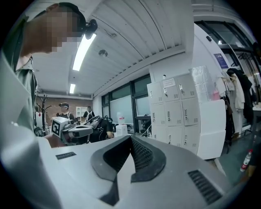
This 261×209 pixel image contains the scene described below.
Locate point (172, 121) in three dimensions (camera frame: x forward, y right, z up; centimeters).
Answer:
(95.0, 71.3, -30.0)

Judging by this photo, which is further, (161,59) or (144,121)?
(144,121)

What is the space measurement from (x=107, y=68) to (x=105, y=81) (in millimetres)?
968

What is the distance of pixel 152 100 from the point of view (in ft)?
3.963

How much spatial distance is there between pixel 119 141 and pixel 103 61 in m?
2.178

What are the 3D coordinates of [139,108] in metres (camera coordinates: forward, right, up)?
(2.260, 0.262, -0.132)

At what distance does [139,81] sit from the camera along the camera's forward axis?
2391mm

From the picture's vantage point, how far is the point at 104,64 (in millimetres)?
1694

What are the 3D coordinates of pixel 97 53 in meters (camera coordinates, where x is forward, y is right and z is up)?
(1.222, -0.927, 1.359)

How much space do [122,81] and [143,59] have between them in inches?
47.29

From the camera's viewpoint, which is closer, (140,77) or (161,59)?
(161,59)

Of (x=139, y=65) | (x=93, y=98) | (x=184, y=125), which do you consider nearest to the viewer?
(x=184, y=125)

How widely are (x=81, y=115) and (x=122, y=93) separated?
10.161 ft

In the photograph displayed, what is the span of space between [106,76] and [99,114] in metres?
2.434

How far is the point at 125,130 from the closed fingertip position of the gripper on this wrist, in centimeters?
208.5

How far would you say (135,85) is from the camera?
2511mm

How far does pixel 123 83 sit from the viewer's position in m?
2.673

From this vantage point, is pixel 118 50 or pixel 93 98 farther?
pixel 93 98

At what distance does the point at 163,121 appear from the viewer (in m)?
1.044

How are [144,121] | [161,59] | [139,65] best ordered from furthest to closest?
1. [144,121]
2. [139,65]
3. [161,59]

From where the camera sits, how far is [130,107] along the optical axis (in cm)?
249.6

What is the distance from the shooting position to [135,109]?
2.301m

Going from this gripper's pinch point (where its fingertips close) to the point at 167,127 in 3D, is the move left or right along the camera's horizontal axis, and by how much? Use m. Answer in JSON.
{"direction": "right", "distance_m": 0.651}

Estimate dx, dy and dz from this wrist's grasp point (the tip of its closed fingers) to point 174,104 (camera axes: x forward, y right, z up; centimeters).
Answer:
(84.0, 74.7, 5.5)

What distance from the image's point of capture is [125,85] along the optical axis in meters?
2.704

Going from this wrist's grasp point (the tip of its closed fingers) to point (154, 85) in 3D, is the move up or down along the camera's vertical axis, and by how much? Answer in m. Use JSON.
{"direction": "up", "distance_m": 0.449}

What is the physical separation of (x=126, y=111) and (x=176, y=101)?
2.011 meters
